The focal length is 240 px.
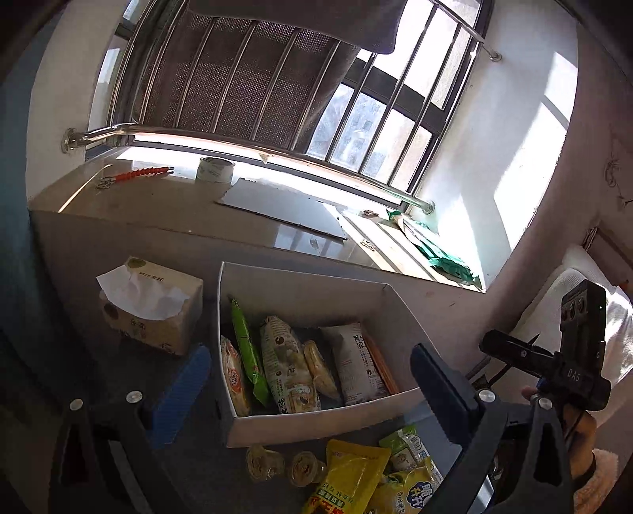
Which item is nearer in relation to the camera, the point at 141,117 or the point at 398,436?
the point at 398,436

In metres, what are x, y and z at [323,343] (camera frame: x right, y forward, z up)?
(0.019, 0.409, -0.120)

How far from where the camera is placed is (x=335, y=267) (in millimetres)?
428

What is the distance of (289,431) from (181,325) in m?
0.172

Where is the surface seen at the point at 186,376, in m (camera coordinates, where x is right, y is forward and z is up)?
(-0.049, 0.080, -0.040)

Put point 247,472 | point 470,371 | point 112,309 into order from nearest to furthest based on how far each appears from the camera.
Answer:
1. point 247,472
2. point 112,309
3. point 470,371

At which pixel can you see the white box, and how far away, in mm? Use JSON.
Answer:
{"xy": [301, 285], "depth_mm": 357}

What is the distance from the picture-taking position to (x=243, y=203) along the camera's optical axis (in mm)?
480

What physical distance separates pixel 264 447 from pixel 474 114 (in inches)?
47.09

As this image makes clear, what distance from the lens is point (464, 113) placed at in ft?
2.318

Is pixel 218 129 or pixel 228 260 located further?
pixel 218 129

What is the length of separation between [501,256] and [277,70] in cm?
88.0

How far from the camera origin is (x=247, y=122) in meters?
0.614

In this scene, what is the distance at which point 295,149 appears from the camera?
707 mm

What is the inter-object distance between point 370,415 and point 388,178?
2.615ft

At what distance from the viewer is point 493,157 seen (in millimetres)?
608

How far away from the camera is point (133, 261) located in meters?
0.289

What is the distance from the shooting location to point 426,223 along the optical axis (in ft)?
3.036
